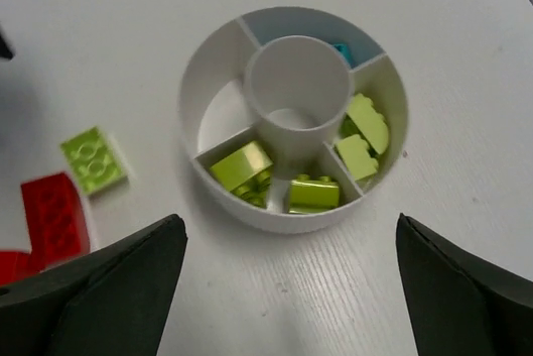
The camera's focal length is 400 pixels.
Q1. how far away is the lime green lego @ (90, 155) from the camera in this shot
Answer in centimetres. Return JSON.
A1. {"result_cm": 29.7}

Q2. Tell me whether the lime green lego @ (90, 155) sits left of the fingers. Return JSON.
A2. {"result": true}

